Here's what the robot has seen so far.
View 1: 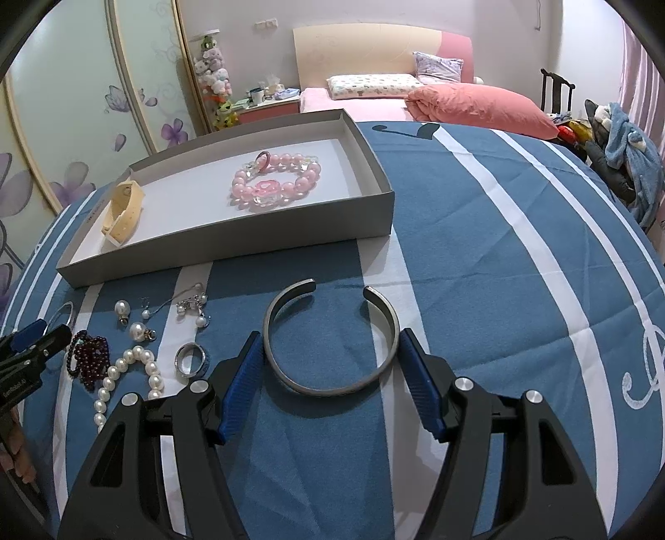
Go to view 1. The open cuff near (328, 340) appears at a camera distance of 130 mm.
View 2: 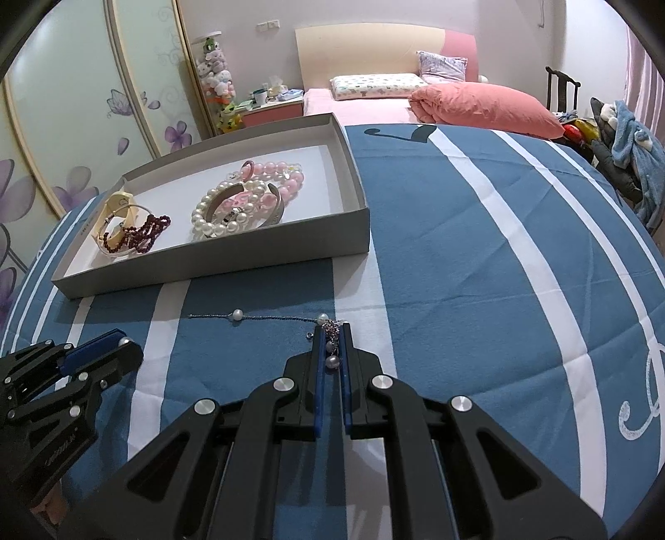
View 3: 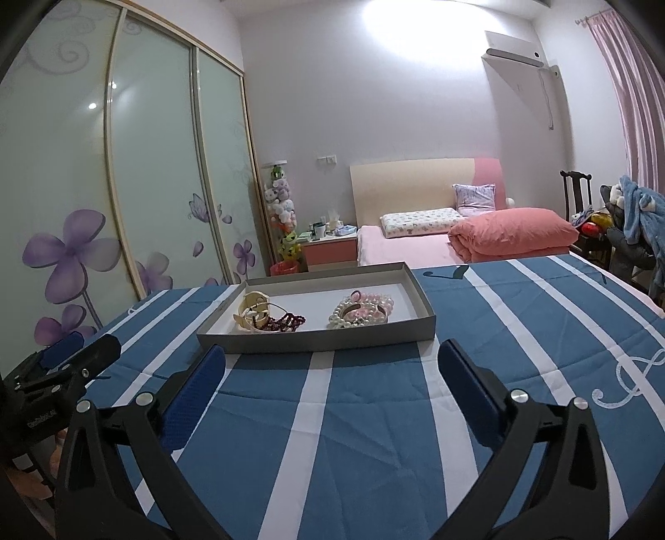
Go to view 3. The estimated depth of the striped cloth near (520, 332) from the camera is 261 mm.
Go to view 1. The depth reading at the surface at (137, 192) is 216 mm.
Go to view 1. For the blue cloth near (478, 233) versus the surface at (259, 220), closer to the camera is the surface at (259, 220).
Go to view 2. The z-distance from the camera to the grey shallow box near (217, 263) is 153 mm.
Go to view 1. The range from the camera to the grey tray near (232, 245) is 162 mm.
